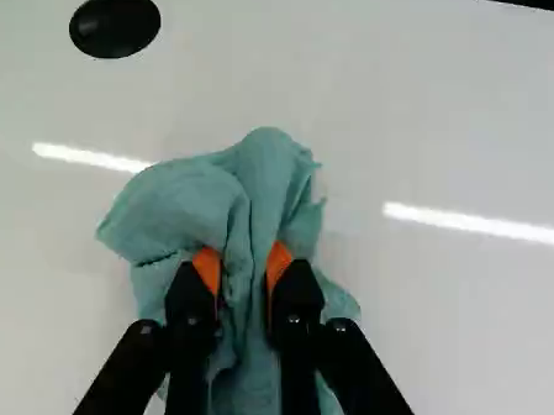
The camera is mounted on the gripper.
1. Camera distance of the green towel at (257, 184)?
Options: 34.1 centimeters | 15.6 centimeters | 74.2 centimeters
15.6 centimeters
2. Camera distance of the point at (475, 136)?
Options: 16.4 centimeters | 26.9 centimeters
26.9 centimeters
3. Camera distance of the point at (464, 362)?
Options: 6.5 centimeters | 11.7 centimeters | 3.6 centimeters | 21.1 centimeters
21.1 centimeters
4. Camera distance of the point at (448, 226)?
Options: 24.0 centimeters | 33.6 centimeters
24.0 centimeters
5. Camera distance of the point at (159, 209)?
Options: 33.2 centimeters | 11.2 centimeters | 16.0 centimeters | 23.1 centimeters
16.0 centimeters
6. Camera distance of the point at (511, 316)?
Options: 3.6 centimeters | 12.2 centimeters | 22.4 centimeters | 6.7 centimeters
22.4 centimeters
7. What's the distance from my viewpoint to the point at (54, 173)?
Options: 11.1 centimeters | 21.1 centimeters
21.1 centimeters
